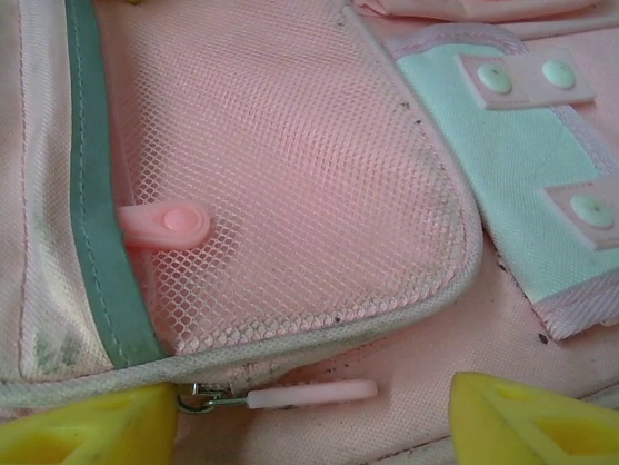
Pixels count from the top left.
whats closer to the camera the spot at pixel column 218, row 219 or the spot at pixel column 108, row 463 The spot at pixel column 108, row 463
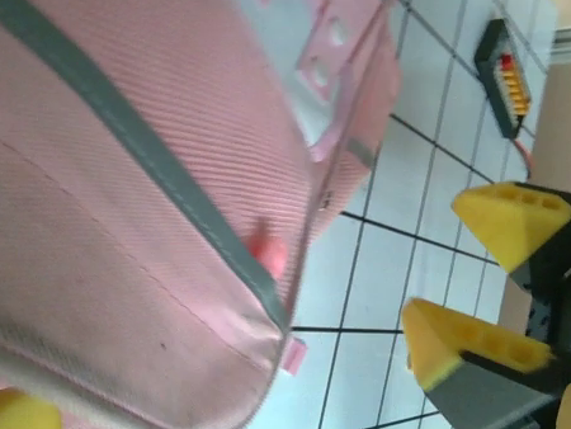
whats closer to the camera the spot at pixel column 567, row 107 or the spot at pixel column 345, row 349 The spot at pixel column 345, row 349
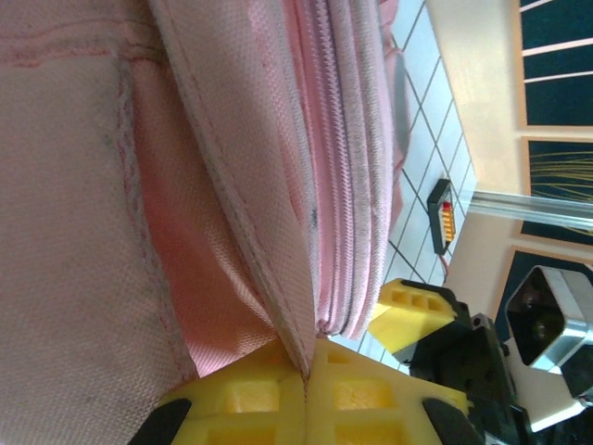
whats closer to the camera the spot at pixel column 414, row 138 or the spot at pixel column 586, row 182 The spot at pixel column 414, row 138
